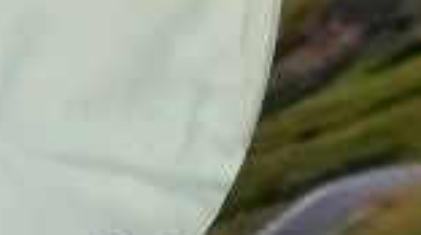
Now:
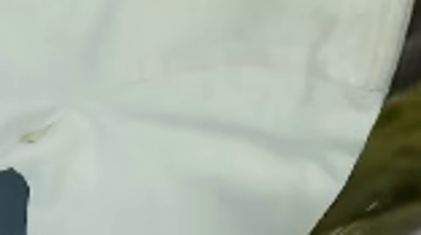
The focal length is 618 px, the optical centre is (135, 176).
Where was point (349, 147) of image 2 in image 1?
[218, 186]
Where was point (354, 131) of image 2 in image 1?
[223, 173]
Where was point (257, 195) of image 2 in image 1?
[145, 225]
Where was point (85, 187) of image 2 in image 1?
out of view
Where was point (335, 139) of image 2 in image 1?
[209, 179]
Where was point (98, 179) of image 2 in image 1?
[0, 209]
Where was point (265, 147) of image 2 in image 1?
[152, 184]
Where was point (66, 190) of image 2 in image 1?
out of view
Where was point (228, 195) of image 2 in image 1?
[120, 225]
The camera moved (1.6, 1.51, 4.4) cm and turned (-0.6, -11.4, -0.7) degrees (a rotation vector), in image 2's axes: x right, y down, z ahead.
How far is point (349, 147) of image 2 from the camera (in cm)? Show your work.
Match in image 1: (218, 186)
Lens distortion: small
With the camera's turn undone = (218, 186) rotated by (0.6, 11.4, 0.7) degrees = (348, 182)
Shift in y = 182 - 147 = 35 px
Pixels from centre = 182 - 176 = 6 px
Depth = (focal length * move down - pixels from centre * move ahead) / shift = (618 * 1.51 - 6 * 4.4) / 35 = (933.18 - 26.4) / 35 = 906.78 / 35 = 25.9 cm
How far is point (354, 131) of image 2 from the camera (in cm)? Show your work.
Match in image 1: (223, 173)
Lens distortion: small
With the camera's turn undone = (223, 173) rotated by (0.6, 11.4, 0.7) degrees = (354, 168)
Shift in y = 168 - 131 = 37 px
Pixels from centre = 168 - 176 = -8 px
Depth = (focal length * move down - pixels from centre * move ahead) / shift = (618 * 1.51 - (-8) * 4.4) / 37 = (933.18 - (-35.2)) / 37 = 968.38 / 37 = 26.2 cm
